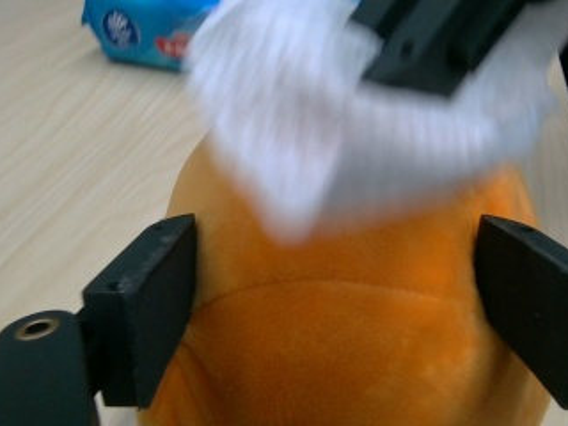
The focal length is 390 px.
Operator: Please tell me whether point x=4, y=98 or the wipe @ x=343, y=114 is farther from the camera.
Robot: point x=4, y=98
Operator: Please tell me whether point x=219, y=48 or point x=148, y=162 is farther from the camera.
Robot: point x=148, y=162
Operator: Please tell me whether point x=13, y=32 or the toy @ x=352, y=338 is farther from the camera.
Robot: point x=13, y=32
